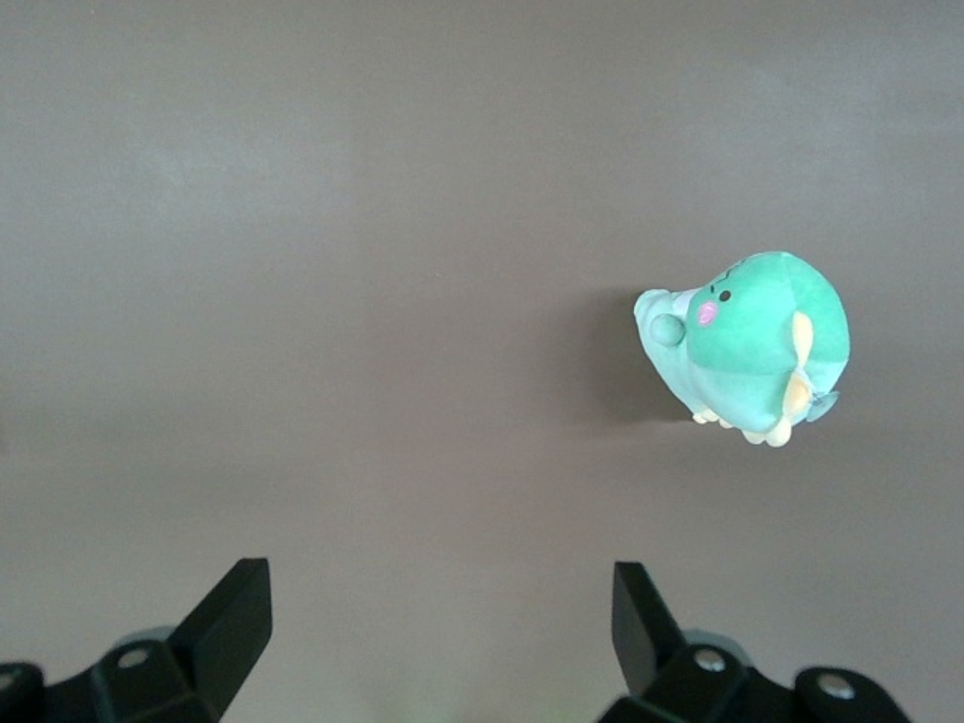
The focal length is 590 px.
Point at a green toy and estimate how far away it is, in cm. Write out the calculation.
Location: (750, 347)
Edges: (725, 273), (782, 444)
Span in the image = sqrt((782 - 725)^2 + (444 - 273)^2) = 180 px
True span ≈ 12.4 cm
Depth = focal length * true span / span in the image = 590 * 12.4 / 180 = 40.6 cm
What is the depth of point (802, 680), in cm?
10.1
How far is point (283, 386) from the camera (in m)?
0.566
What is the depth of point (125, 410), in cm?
57.2
